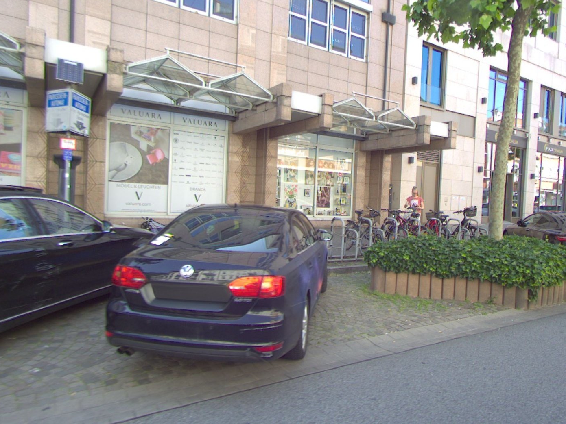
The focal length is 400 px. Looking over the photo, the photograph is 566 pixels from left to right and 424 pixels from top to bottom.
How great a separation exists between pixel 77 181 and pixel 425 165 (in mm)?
14004

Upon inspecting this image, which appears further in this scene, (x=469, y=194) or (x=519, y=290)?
(x=469, y=194)

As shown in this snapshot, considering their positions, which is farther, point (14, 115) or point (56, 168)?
point (56, 168)

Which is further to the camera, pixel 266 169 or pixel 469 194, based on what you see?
pixel 469 194

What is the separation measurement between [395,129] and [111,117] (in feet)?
30.0

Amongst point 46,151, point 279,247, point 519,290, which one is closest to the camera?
point 279,247

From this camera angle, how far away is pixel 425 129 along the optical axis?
13.1 m

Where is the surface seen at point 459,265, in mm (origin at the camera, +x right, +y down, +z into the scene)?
(2787, 812, 6187)

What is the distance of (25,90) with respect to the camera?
10.4m

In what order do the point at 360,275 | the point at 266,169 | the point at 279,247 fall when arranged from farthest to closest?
the point at 266,169
the point at 360,275
the point at 279,247

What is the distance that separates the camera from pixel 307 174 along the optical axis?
51.2ft

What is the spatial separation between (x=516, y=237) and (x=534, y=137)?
1831 cm

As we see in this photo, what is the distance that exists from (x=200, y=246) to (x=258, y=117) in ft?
26.4

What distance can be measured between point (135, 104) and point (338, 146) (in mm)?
7456

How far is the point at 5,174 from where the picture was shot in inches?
413

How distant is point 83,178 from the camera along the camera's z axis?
11.2m

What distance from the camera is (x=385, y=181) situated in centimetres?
1666

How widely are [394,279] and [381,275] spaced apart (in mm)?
225

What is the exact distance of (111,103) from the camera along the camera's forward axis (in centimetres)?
1155

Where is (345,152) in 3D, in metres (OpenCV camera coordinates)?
(2.58, -2.34, 16.32)

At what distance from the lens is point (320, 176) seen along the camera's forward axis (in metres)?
15.9

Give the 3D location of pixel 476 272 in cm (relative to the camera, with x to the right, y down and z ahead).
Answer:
(306, 92, 617)

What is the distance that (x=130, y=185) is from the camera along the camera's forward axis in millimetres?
11991
